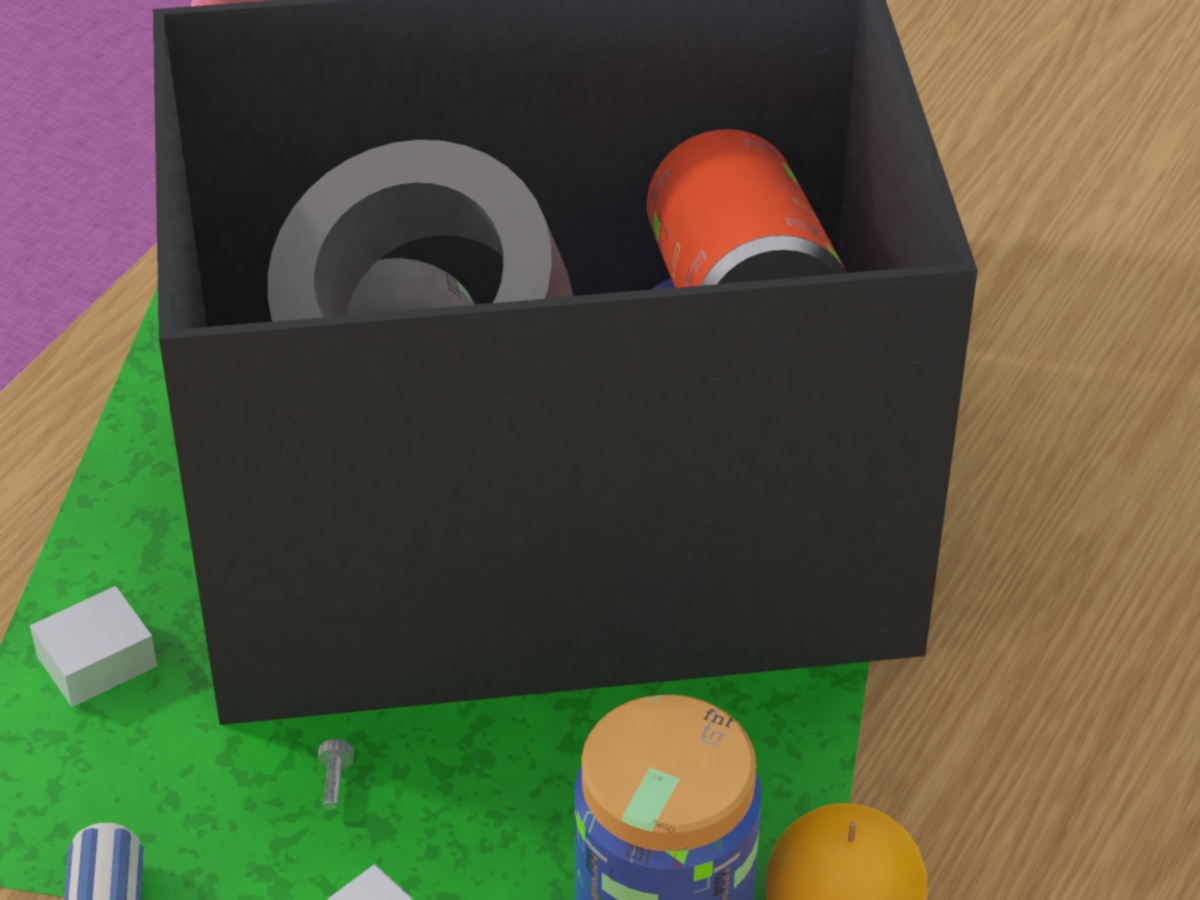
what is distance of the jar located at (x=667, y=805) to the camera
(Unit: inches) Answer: Seen from the camera, the jar located at (x=667, y=805) lies at a depth of 38 inches.
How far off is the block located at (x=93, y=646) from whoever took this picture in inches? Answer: The range from the camera to the block located at (x=93, y=646) is 44 inches.
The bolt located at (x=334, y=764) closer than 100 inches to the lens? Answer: yes
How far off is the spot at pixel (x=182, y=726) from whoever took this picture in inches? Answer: The distance between the lens and the spot at pixel (x=182, y=726) is 44 inches.
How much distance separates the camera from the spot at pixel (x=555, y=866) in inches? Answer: Relative to the camera, the spot at pixel (x=555, y=866) sits at a depth of 42 inches.
